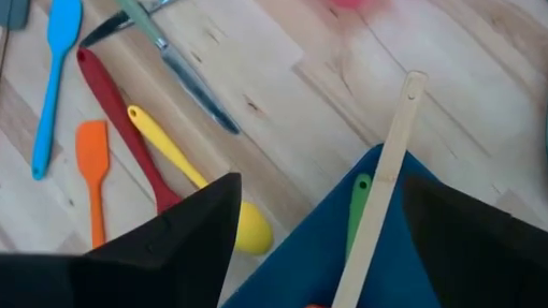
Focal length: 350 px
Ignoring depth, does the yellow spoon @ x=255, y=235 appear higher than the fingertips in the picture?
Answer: no
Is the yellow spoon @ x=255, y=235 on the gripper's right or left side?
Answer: left
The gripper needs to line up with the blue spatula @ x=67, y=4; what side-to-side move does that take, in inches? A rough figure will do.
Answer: left 10
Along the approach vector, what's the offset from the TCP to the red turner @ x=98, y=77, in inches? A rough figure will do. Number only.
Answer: 10
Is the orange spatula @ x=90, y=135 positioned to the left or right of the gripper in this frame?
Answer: left
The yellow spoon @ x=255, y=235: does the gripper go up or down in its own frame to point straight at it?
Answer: down
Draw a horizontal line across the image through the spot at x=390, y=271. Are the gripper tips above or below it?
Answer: above
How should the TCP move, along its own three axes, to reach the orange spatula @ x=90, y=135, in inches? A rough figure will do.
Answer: left 9, down 3, forward 10
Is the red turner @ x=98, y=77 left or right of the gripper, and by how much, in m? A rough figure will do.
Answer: left 0.21
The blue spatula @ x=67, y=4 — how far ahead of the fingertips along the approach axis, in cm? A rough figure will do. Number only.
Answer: 30
